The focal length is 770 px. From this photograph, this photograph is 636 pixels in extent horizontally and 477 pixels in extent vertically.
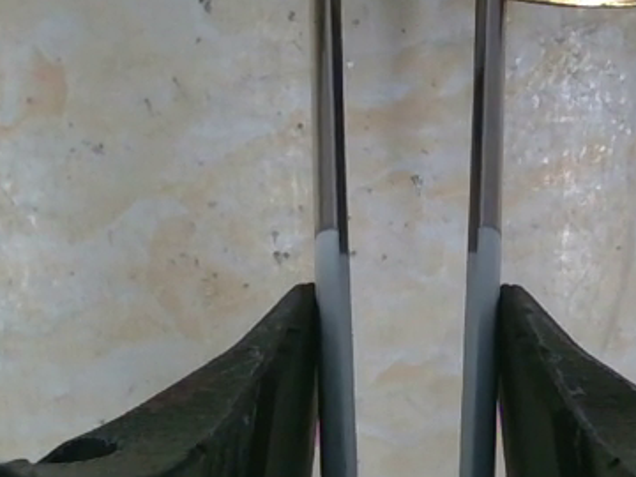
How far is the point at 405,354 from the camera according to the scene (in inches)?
10.47

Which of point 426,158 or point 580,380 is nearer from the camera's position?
point 580,380

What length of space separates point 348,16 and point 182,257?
0.316 ft

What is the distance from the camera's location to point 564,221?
241 mm

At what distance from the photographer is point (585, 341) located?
0.256 m

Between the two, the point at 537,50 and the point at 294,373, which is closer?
the point at 294,373

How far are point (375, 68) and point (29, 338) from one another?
0.152m

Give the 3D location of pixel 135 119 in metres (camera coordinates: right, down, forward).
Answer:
(-0.056, -0.037, 0.247)

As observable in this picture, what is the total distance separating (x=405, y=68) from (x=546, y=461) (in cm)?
16.4

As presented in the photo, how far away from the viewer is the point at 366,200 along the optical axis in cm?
24.7

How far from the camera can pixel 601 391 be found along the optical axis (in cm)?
9.0

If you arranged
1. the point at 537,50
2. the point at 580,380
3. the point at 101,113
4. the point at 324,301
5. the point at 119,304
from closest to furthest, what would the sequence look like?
1. the point at 580,380
2. the point at 324,301
3. the point at 537,50
4. the point at 101,113
5. the point at 119,304

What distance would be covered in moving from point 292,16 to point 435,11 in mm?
43

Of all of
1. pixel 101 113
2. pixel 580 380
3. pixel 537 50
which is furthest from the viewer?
pixel 101 113

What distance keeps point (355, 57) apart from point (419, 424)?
5.21 inches

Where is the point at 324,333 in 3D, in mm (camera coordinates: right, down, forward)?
(2, 16, 131)

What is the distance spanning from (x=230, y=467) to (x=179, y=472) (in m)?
0.011

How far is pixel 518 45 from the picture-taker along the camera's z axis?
0.732ft

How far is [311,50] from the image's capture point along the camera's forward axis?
23.0 cm

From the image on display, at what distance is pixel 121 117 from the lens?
0.811 ft

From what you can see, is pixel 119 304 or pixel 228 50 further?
pixel 119 304

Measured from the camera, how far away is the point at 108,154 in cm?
25.2

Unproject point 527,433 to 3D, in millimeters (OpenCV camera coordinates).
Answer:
(28, 26, 100)
